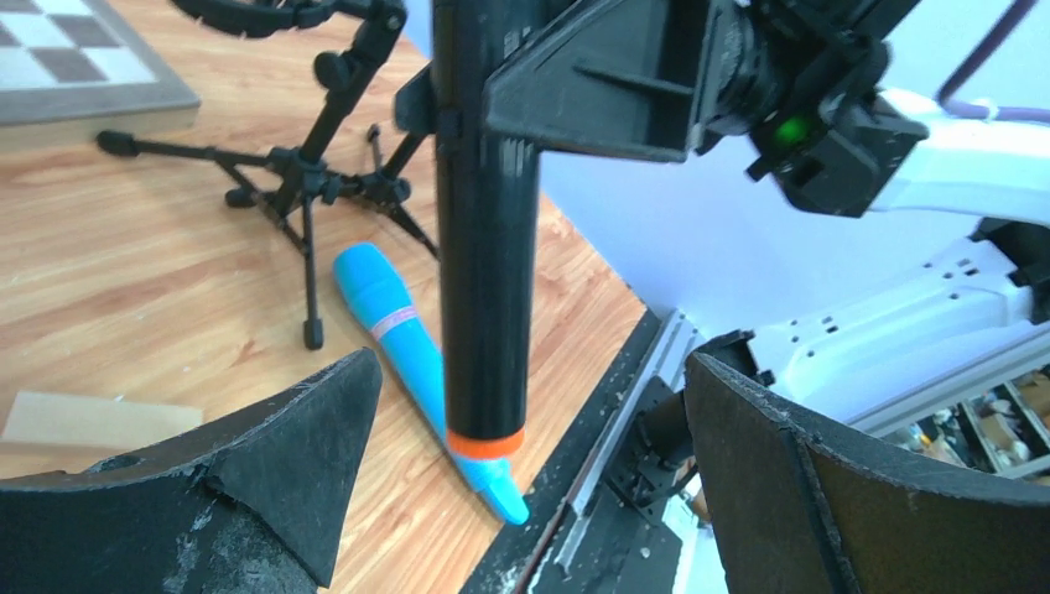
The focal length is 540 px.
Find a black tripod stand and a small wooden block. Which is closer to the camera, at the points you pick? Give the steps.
Black tripod stand: at (377, 191), depth ≈ 46.6 cm
Small wooden block: at (52, 420), depth ≈ 24.4 cm
Comparison: 24.4 < 46.6
Closer: small wooden block
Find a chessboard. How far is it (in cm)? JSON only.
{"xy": [89, 83], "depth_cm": 34.7}
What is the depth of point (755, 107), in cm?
26.5
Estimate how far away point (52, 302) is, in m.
0.283
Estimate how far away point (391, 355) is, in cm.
38.9
